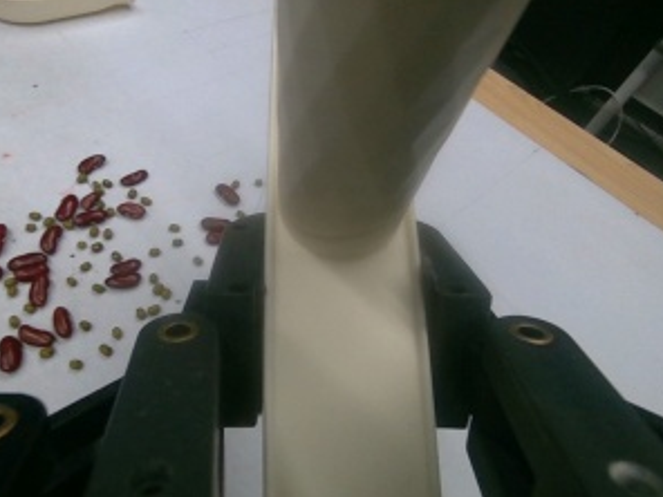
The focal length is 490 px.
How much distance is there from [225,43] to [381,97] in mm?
338

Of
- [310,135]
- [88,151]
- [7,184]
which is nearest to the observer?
[310,135]

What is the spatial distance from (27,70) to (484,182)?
0.31 meters

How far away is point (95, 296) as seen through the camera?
21.2 centimetres

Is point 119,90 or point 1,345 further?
point 119,90

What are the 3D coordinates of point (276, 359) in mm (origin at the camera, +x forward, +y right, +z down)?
(81, -9, 19)

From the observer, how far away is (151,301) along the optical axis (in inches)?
8.62

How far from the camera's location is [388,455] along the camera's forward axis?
75mm

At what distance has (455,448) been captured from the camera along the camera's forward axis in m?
0.22

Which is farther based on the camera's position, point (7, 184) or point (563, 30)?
point (563, 30)

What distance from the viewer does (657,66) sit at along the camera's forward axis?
1.40 metres

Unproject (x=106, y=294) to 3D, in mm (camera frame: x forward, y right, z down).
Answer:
(214, -103, 21)

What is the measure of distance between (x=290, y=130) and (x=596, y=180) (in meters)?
0.39

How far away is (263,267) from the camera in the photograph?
0.292ft

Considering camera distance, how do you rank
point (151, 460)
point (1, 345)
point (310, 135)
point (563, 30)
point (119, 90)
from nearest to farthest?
point (151, 460), point (310, 135), point (1, 345), point (119, 90), point (563, 30)

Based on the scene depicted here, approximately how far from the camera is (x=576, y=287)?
0.975 feet

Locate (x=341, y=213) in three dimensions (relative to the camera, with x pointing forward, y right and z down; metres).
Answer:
(0.088, 0.002, -0.006)

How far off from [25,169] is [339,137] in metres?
0.24

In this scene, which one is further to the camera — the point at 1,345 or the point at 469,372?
the point at 1,345

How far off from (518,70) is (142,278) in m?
1.83

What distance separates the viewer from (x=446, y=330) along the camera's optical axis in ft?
0.27

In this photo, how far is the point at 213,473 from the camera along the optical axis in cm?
4.9
